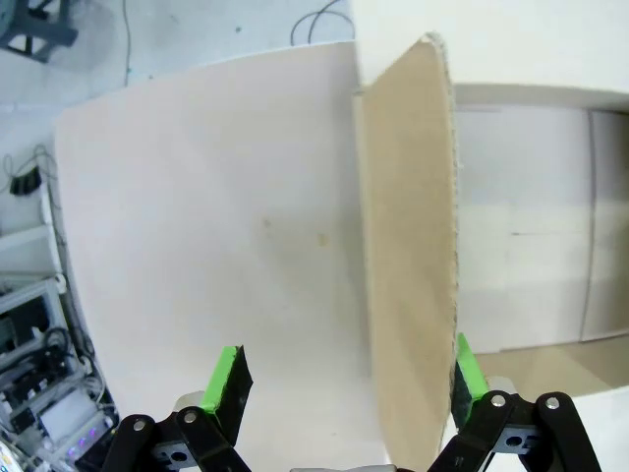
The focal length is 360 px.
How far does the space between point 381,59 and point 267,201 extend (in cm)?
18.2

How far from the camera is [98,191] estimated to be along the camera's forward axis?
39.1cm

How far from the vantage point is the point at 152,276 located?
39.9 cm

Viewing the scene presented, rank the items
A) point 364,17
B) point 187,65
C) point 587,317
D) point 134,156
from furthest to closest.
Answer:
1. point 187,65
2. point 134,156
3. point 587,317
4. point 364,17

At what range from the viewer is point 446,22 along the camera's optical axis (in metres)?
0.196

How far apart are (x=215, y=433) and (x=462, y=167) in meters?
0.292

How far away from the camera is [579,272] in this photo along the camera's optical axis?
293mm

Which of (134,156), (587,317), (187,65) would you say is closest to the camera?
(587,317)

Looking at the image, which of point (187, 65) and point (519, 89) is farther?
point (187, 65)

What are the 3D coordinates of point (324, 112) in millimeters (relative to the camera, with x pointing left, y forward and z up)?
(-10, 317, 119)

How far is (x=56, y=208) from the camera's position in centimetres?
147.9

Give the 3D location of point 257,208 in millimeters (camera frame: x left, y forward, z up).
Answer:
(57, 352, 32)

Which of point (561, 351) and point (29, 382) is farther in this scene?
point (29, 382)

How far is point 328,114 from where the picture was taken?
316mm

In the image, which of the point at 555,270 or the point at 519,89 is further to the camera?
the point at 555,270

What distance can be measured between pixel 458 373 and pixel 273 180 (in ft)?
0.879

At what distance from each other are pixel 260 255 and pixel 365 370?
6.58 inches

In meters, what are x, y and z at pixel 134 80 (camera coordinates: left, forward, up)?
(0.731, 1.216, 0.653)

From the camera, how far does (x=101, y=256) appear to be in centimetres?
41.2

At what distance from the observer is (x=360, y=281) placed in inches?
13.64

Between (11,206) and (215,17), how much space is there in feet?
5.710

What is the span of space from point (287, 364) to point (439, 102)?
34.6 cm

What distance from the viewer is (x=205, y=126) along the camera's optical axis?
343 mm
